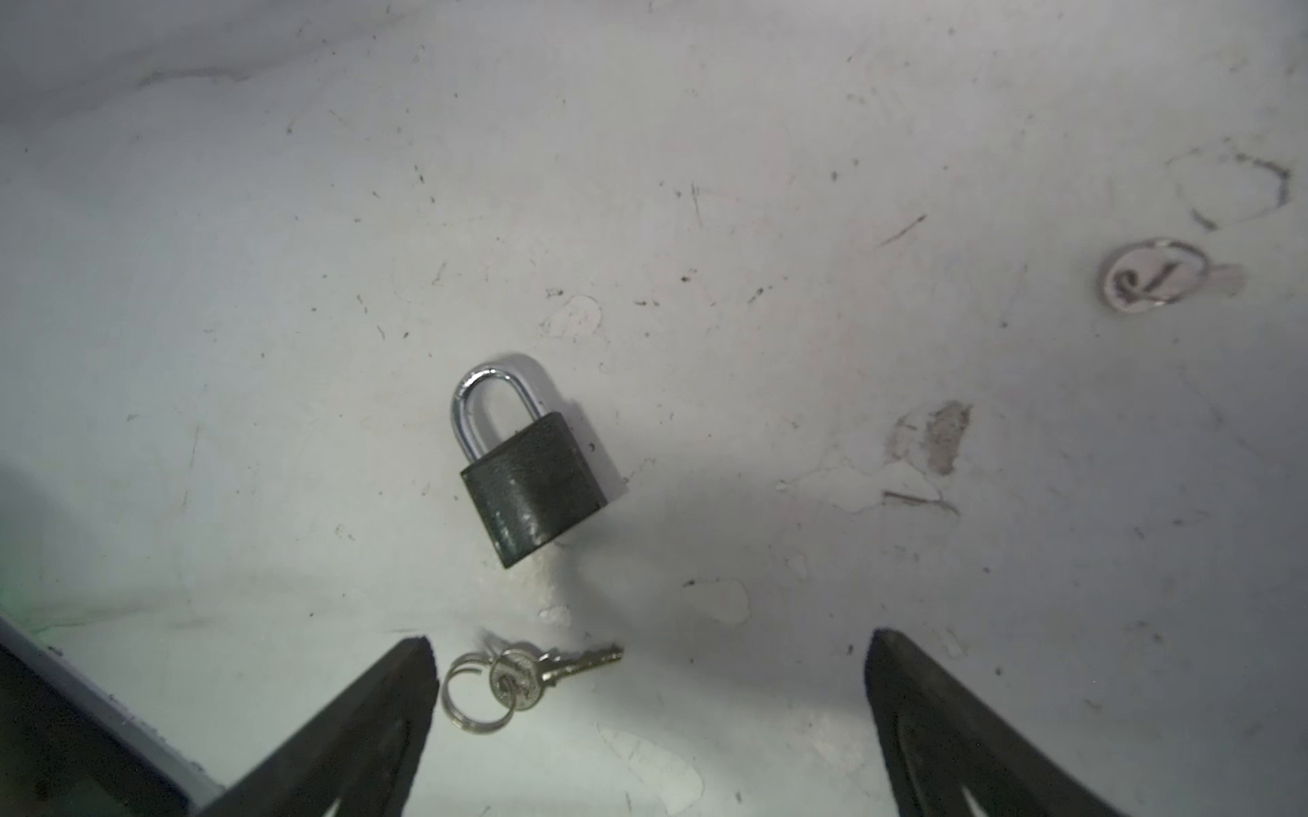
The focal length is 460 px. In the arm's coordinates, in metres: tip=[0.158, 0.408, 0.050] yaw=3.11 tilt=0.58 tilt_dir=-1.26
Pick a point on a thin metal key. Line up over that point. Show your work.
Thin metal key: at (524, 673)
Going straight down, the gripper lands at: (666, 600)
Error right in the image: about -0.041 m
Error up in the image: about -0.021 m
Image right, in the arm's axes = (cos(yaw), sin(yaw)) = (cos(3.11), sin(3.11)) = (-1.000, 0.032)
Image up, in the arm's axes = (-sin(yaw), cos(yaw)) = (-0.032, -1.000)
Move = error right * image right + error up * image up = -0.041 * (-1.000, 0.032) + (-0.021) * (-0.032, -1.000) = (0.042, 0.020) m
Target = tip + move = (0.158, 0.408) + (0.042, 0.020) = (0.200, 0.428) m
Length of the move = sqrt(0.042^2 + 0.020^2) = 0.047 m
Lined up to begin with (within 0.02 m)? 0.047 >= 0.02, so no
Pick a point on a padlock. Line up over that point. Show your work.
Padlock: at (533, 489)
Going straight down, the gripper lands at: (666, 600)
Error right in the image: about -0.033 m
Error up in the image: about 0.029 m
Image right, in the arm's axes = (cos(yaw), sin(yaw)) = (cos(3.11), sin(3.11)) = (-1.000, 0.032)
Image up, in the arm's axes = (-sin(yaw), cos(yaw)) = (-0.032, -1.000)
Move = error right * image right + error up * image up = -0.033 * (-1.000, 0.032) + 0.029 * (-0.032, -1.000) = (0.032, -0.030) m
Target = tip + move = (0.158, 0.408) + (0.032, -0.030) = (0.190, 0.378) m
Length of the move = sqrt(0.032^2 + (-0.030)^2) = 0.044 m
Lined up to begin with (within 0.02 m)? 0.044 >= 0.02, so no
